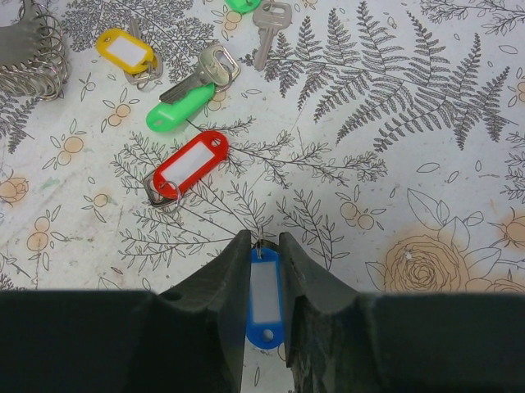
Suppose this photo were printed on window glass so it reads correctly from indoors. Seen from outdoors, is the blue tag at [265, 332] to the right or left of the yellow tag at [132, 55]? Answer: Left
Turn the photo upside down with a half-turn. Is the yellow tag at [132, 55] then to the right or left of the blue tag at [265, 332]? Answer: Right
